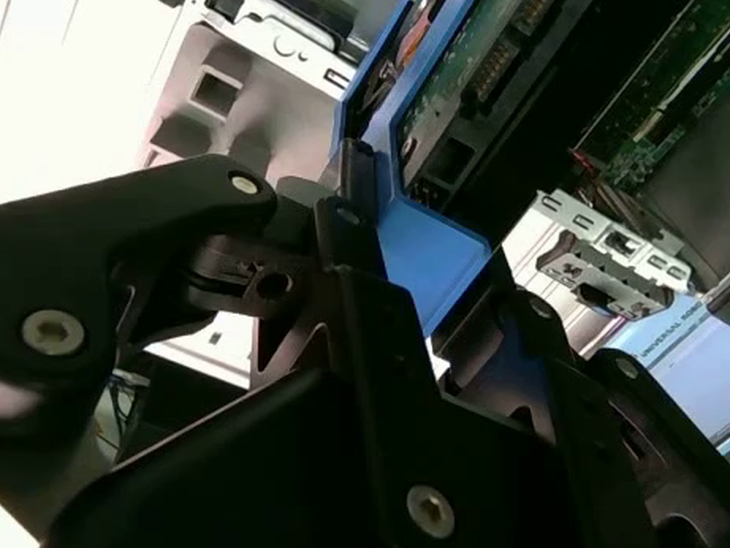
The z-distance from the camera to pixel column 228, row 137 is 46.7 cm.
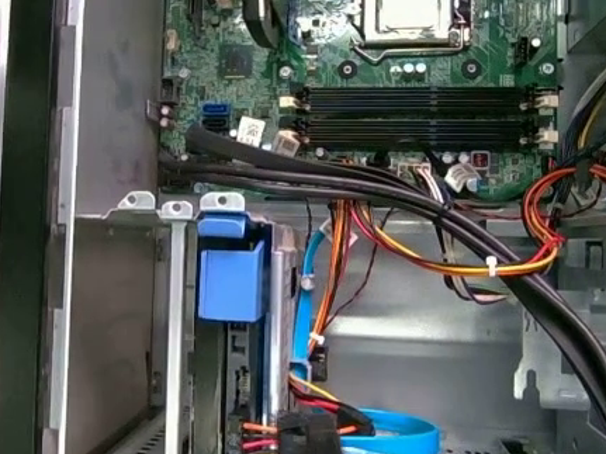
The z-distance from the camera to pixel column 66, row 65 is 20.6 cm.
